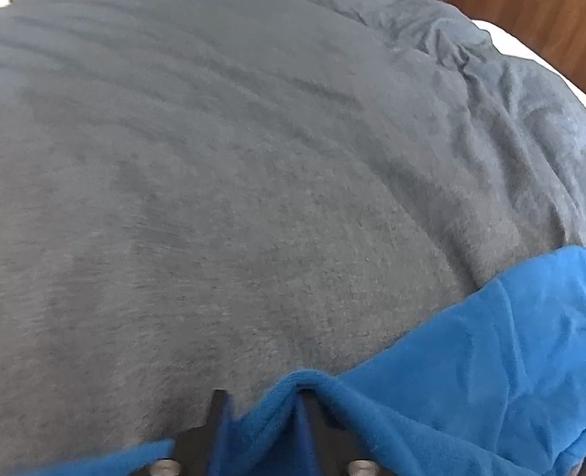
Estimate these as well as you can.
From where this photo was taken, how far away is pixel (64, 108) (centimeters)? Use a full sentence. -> Pixel (64, 108) sits 24.0 centimeters from the camera.
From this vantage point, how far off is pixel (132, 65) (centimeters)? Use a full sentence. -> The camera sees pixel (132, 65) at a depth of 29.7 centimeters.
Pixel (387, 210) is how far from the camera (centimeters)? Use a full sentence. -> From the viewpoint of this photo, pixel (387, 210) is 21.7 centimeters away.
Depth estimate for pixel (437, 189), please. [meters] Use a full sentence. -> Measured from the camera, pixel (437, 189) is 0.238 meters away.
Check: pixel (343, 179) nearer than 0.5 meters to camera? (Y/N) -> Y
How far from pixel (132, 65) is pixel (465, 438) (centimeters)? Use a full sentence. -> As the crow flies, pixel (465, 438) to pixel (132, 65) is 38.0 centimeters.
